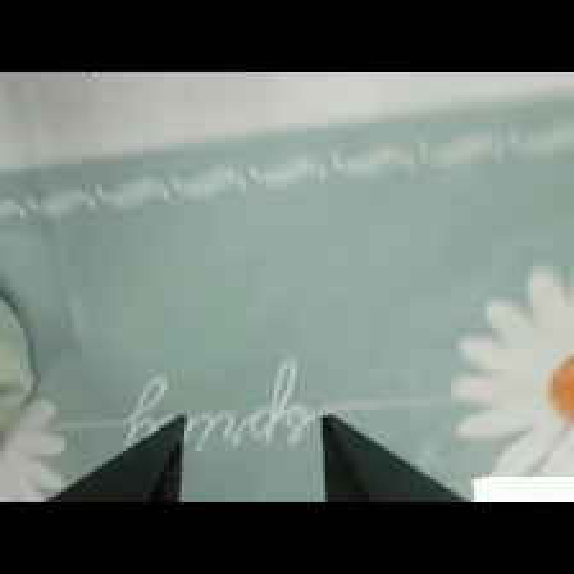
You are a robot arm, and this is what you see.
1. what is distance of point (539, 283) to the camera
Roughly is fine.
about 0.25 meters
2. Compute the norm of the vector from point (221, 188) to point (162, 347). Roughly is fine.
about 0.08 meters
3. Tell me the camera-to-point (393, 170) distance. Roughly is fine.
about 0.25 meters
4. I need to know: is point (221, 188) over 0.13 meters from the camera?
yes
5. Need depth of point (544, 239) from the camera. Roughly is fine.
about 0.25 meters
